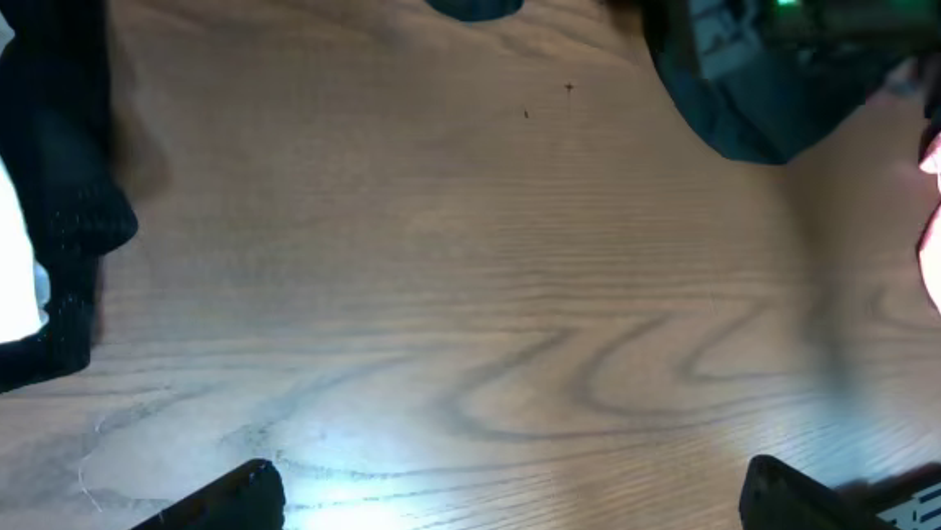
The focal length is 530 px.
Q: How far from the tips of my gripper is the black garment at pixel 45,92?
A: approx. 22.1 cm
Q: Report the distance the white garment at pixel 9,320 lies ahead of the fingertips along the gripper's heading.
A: approx. 8.8 cm
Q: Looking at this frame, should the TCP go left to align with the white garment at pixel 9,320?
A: yes
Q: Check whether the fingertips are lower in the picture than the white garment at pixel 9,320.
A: yes
